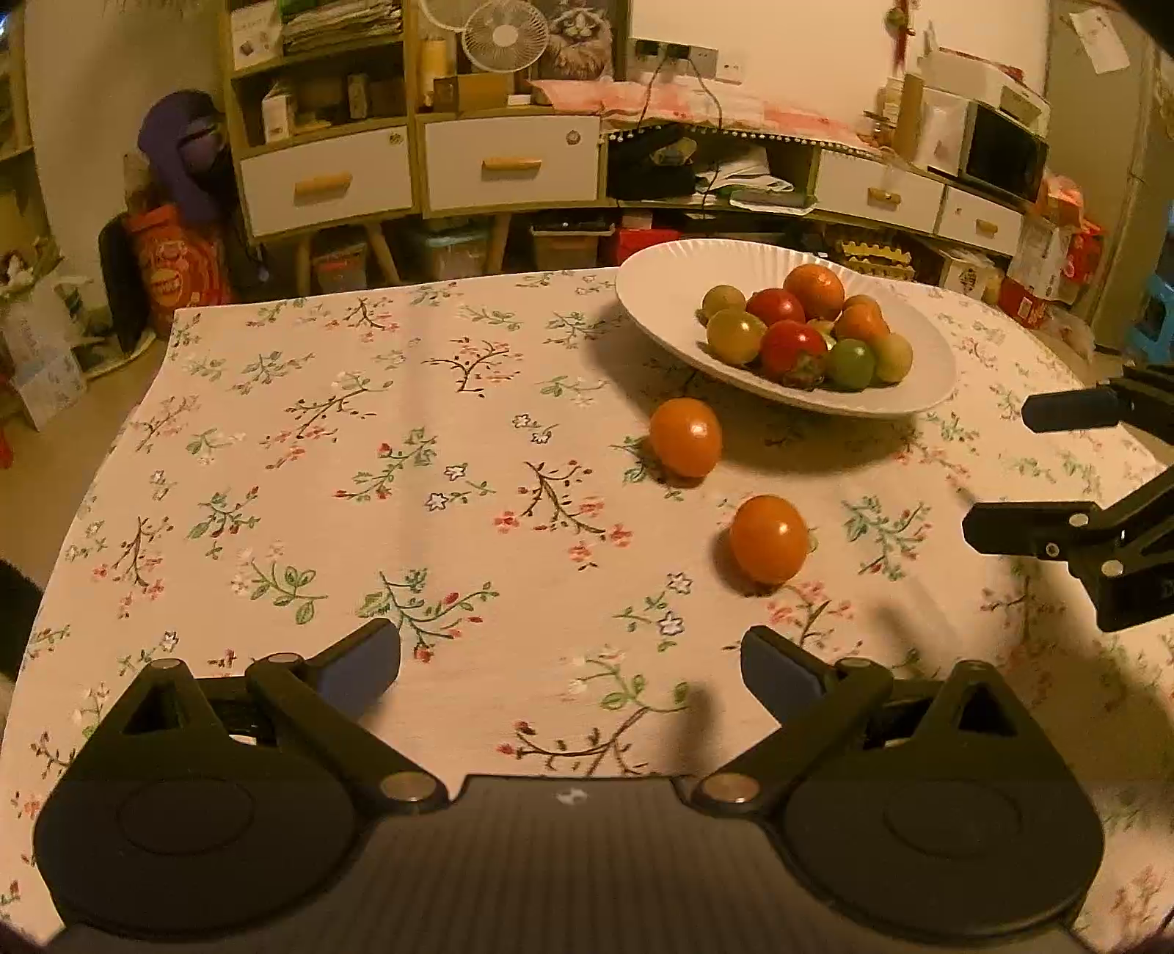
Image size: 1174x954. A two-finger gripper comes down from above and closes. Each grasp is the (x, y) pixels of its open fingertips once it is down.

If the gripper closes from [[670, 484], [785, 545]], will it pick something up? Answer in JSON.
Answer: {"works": false, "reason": "finger_hits_object"}

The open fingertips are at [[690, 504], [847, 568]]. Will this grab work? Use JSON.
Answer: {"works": true}

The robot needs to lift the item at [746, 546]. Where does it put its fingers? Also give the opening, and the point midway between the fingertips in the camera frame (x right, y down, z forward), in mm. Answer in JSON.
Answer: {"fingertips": [[701, 523], [825, 581]], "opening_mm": 54, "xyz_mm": [74, 19, 200]}

